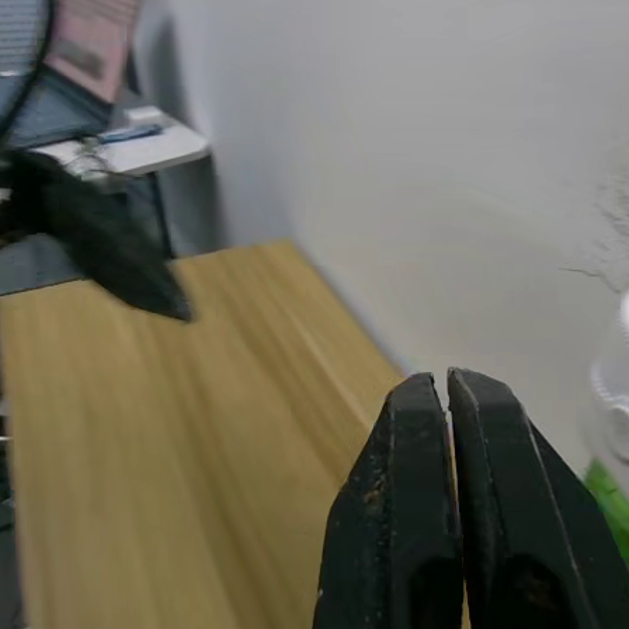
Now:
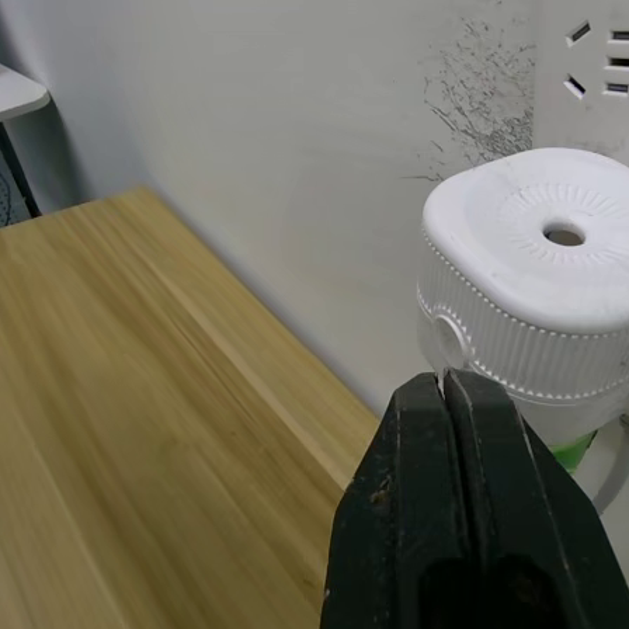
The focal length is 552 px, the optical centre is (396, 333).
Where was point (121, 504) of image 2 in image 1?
[244, 530]
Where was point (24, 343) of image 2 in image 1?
[173, 366]
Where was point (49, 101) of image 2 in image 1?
[208, 153]
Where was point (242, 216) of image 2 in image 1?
[377, 277]
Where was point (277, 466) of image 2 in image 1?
hidden
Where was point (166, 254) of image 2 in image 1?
[299, 302]
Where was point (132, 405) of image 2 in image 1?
[260, 437]
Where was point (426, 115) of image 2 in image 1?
[588, 214]
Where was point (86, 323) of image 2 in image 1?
[226, 356]
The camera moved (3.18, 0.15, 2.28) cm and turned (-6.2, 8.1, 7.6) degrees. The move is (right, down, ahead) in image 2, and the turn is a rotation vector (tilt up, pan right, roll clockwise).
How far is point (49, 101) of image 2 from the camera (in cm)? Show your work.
In image 1: (208, 153)
Lens distortion: too large to triangulate
Depth ≈ 80.1 cm
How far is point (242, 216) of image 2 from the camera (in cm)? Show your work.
In image 1: (377, 277)
Lens distortion: small
Corrected for the turn = (377, 277) rotated by (6.2, -8.1, -7.6) degrees = (286, 223)
Disparity in x = 286 - 242 = 44 px
Pixels from centre = 286 - 396 = -110 px
Depth = (focal length * move right - pixels from centre * move ahead) / disparity = (552 * 3.18 - (-110) * 2.28) / 44 = (1755.36 - (-250.8)) / 44 = 2006.16 / 44 = 45.6 cm
